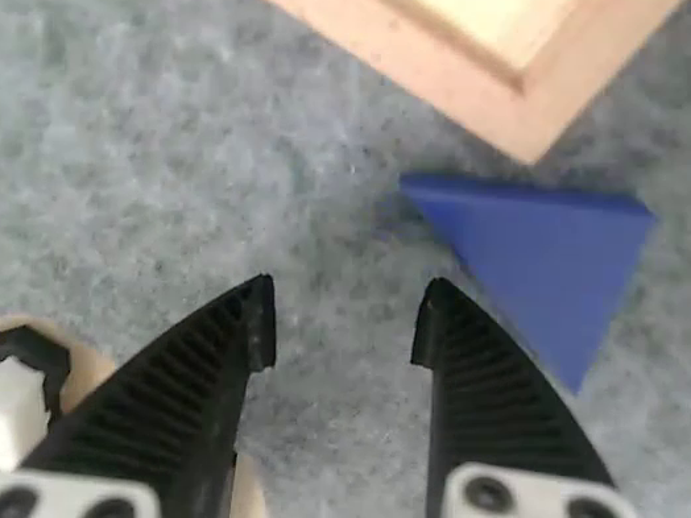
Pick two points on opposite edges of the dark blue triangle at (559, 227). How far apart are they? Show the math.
Real size ≈ 3.2 cm
Edges: (484, 288), (602, 194)
Size in pixels = √((602 - 484)² + (288 - 194)²) = 151 px
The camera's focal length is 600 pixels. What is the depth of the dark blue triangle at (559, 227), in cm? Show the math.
Depth = focal length · real size / size in pixels = 600 · 3.2 / 151 = 12.7 cm
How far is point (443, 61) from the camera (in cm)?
11.2
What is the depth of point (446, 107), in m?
0.116
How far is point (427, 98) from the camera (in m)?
0.116
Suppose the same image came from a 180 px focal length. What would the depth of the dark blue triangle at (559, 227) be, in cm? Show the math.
Depth = focal length · real size / size in pixels = 180 · 3.2 / 151 = 3.8 cm
